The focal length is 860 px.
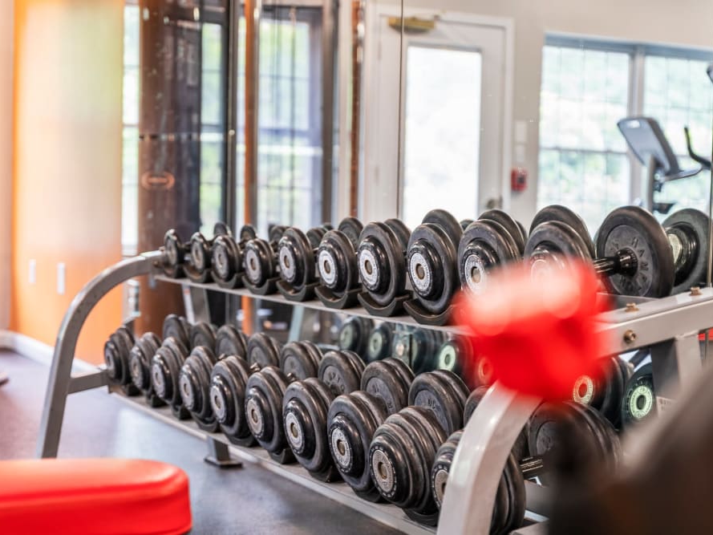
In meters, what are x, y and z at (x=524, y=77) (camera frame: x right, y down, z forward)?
(0.60, -0.68, 3.10)

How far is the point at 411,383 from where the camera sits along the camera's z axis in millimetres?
2244

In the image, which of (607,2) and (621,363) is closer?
(621,363)

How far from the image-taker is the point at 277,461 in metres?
2.45

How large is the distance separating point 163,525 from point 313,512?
1.31 meters

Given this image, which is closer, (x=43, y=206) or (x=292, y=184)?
(x=292, y=184)

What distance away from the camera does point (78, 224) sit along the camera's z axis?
511cm

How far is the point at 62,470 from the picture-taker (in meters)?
1.62

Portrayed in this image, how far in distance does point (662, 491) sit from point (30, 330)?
231 inches

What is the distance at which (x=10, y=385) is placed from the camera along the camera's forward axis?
4840mm

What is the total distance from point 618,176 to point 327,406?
5.07 ft

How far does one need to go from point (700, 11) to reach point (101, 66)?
3423 mm

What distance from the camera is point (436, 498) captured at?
1841mm

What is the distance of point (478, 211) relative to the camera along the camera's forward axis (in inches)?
129

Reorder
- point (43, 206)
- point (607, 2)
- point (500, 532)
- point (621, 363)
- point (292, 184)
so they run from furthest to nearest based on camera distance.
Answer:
point (43, 206), point (292, 184), point (607, 2), point (621, 363), point (500, 532)

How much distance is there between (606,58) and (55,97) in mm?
3669

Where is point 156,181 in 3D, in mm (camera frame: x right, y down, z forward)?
(-1001, -430, 4332)

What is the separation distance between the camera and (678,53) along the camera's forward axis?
2.78 meters

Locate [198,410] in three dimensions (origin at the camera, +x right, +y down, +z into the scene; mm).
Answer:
(-504, 456, 2760)

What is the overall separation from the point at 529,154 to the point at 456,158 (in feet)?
0.94

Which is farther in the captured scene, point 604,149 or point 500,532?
point 604,149

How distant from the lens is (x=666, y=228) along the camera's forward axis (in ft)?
6.85

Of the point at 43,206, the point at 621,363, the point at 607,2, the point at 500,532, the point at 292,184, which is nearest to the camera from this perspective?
the point at 500,532
